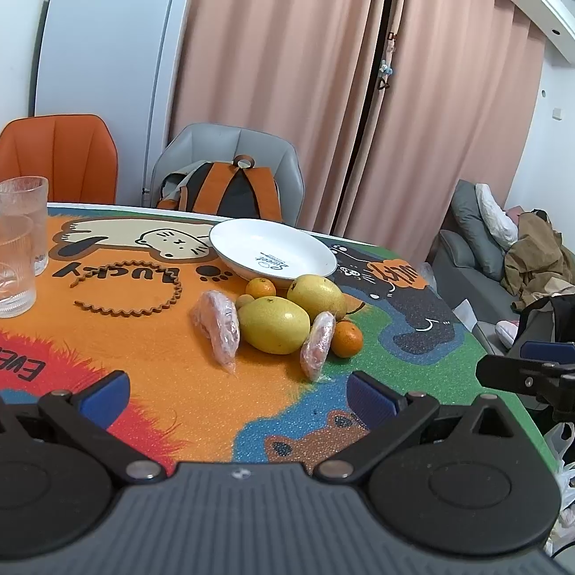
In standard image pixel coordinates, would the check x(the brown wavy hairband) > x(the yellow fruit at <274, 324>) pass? no
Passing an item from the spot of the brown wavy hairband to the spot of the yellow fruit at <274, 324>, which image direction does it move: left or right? right
